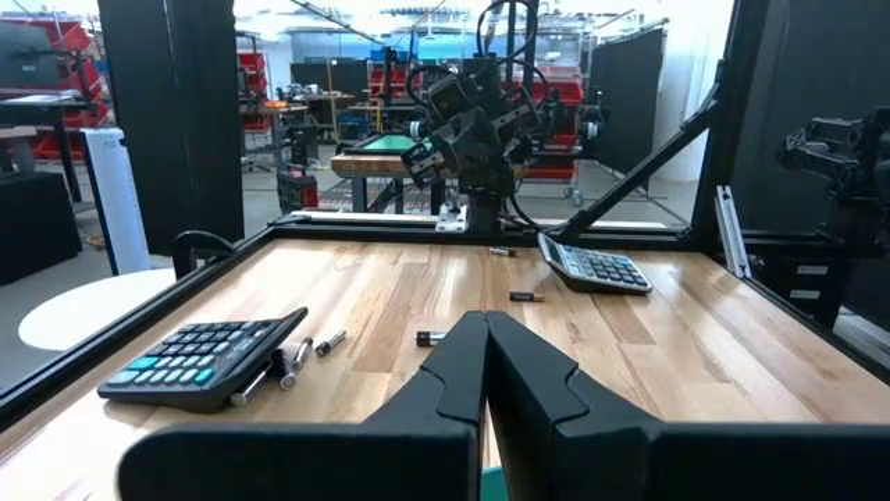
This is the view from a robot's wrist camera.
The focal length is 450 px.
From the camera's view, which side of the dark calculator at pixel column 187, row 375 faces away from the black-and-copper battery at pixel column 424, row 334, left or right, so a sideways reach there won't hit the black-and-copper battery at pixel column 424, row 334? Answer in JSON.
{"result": "left"}

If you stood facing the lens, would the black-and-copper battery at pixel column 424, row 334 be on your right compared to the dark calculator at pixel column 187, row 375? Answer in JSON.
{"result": "no"}

